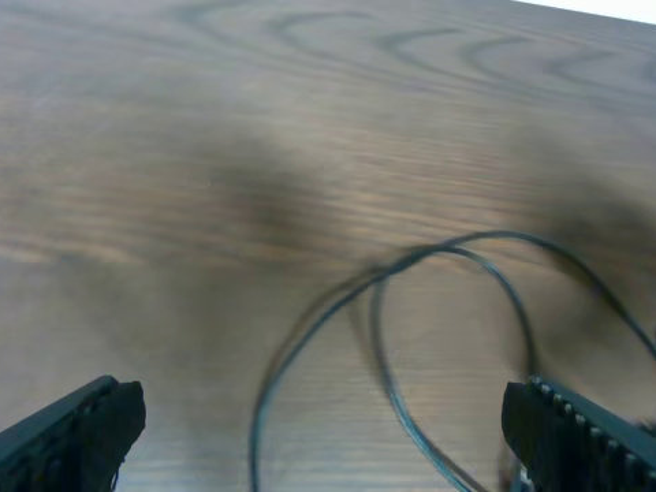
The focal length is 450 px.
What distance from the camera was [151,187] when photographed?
1.115ft

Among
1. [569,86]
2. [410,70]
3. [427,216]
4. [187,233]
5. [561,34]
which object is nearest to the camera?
[187,233]

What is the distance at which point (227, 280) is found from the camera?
12.72 inches

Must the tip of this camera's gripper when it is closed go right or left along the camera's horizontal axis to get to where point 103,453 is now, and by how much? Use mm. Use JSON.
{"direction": "left", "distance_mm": 42}

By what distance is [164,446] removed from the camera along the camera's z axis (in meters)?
0.27

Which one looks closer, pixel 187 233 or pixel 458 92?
pixel 187 233

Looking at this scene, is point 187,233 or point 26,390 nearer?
point 26,390

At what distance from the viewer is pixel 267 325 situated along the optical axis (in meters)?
0.32

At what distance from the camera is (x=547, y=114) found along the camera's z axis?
0.46 meters

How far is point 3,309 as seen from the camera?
28.5 centimetres

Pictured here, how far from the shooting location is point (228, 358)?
11.90 inches

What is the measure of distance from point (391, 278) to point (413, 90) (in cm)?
20.0

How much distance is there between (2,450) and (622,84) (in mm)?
626

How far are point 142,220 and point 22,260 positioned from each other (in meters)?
0.08

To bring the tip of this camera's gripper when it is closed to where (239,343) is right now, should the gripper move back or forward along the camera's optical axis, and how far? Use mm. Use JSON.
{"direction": "forward", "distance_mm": 212}

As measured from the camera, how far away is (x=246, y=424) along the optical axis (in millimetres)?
288

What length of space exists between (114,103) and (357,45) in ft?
0.78

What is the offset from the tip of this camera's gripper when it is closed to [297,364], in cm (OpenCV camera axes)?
(-2.0, 4.9, 21.4)

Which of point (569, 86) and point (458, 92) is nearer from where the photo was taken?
point (458, 92)

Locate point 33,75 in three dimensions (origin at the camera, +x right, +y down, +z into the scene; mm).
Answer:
(-240, -139, 358)

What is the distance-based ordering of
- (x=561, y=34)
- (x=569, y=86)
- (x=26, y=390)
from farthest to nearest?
(x=561, y=34)
(x=569, y=86)
(x=26, y=390)

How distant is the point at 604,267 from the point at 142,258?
39.0 cm

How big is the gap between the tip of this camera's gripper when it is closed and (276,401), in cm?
21.7

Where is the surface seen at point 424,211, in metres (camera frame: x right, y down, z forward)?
(0.083, -0.030, 0.382)

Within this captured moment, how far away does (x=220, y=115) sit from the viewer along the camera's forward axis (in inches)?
14.90

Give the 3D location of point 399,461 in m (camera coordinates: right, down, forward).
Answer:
(0.048, 0.145, 0.298)

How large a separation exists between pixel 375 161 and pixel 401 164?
0.079ft
